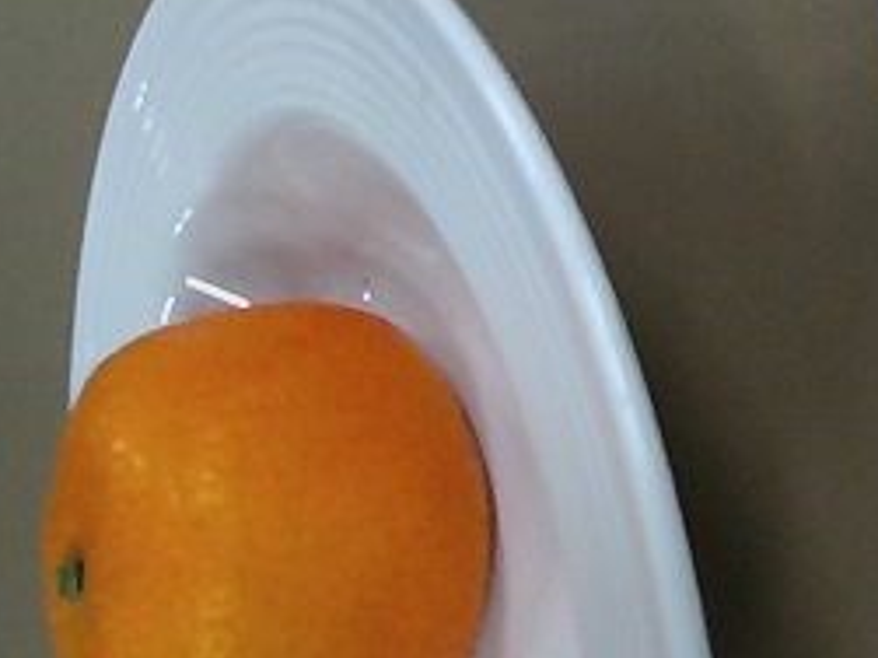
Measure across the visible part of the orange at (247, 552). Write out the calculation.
Physical size ≈ 6.1 cm
Edge pixels: (48, 579), (492, 520)
Apparent size = √((492 − 48)² + (579 − 520)²) = 448 px
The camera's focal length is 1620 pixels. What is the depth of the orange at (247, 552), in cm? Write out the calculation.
Depth = focal length × physical size ÷ apparent size = 1620 × 6.1 ÷ 448 = 22.1 cm
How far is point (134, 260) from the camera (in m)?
0.28
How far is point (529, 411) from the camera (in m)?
0.17
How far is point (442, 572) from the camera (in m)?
0.22
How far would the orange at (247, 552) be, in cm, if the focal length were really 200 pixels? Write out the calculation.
Depth = focal length × physical size ÷ apparent size = 200 × 6.1 ÷ 448 = 2.7 cm
